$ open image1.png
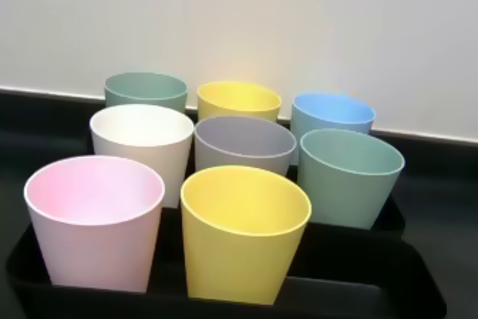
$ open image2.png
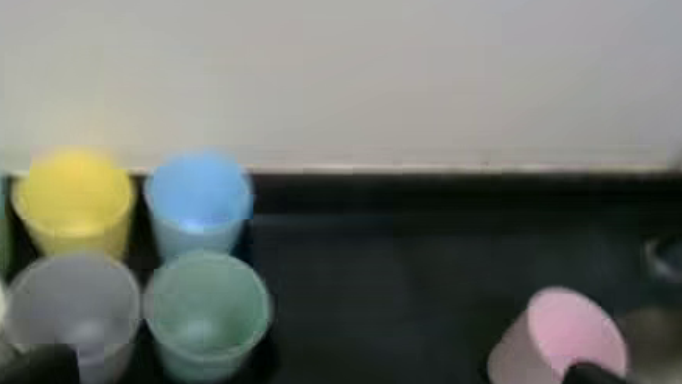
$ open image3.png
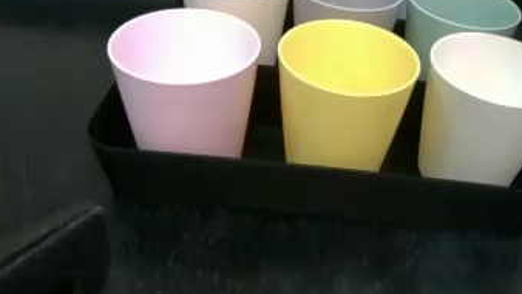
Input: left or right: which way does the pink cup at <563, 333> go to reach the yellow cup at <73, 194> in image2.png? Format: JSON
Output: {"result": "left"}
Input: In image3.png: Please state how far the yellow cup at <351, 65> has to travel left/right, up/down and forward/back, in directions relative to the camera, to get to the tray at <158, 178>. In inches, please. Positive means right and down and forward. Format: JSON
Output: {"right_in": -4.2, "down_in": 2.4, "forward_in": -1.3}
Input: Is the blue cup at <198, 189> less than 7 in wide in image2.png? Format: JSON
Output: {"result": true}
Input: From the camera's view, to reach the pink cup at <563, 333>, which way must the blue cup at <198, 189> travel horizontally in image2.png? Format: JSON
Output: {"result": "right"}
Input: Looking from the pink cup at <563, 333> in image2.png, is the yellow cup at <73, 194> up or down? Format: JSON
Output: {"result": "up"}
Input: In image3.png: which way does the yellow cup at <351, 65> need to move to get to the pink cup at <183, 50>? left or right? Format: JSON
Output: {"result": "left"}
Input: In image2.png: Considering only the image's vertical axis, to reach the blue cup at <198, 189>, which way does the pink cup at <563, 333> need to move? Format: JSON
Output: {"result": "up"}
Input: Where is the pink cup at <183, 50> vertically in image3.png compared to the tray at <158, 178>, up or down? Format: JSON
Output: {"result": "up"}
